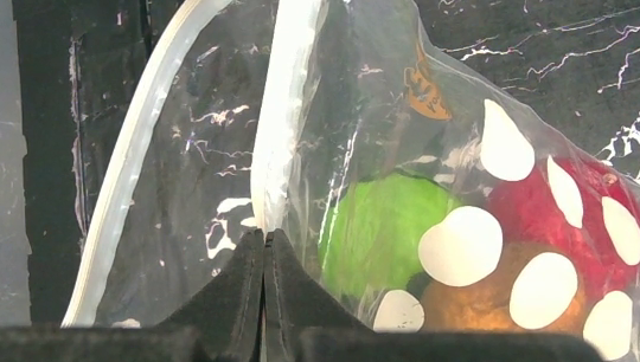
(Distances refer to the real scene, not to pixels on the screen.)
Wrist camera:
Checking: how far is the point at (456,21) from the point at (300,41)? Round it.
22 cm

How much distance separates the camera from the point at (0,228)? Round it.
39 cm

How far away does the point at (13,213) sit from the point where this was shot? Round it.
39 cm

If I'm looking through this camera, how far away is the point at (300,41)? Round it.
15 cm

